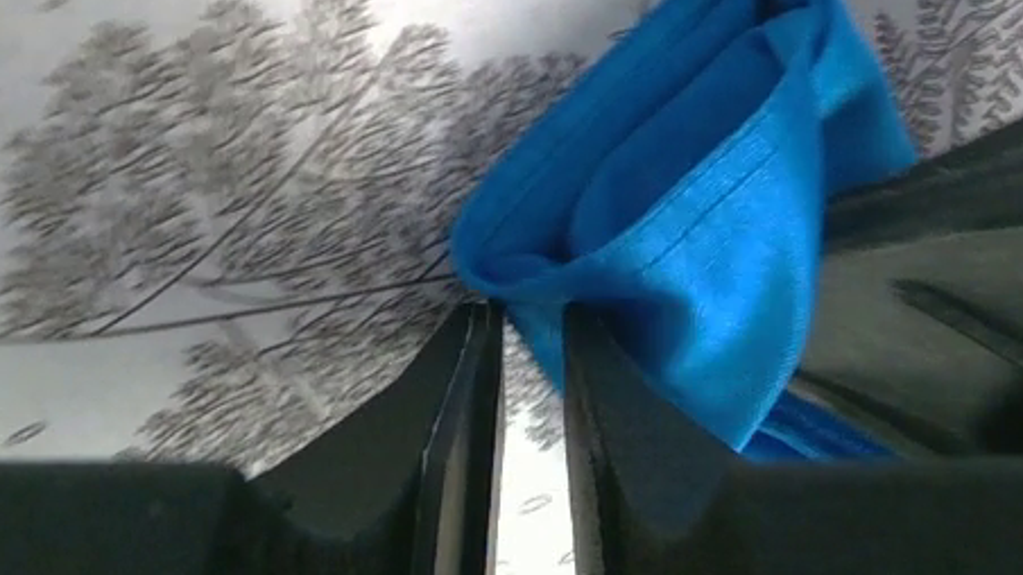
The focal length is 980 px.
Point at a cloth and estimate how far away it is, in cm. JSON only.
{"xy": [643, 213], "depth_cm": 13.0}
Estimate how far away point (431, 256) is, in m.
0.144
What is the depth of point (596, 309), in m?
0.133
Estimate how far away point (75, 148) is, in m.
0.109
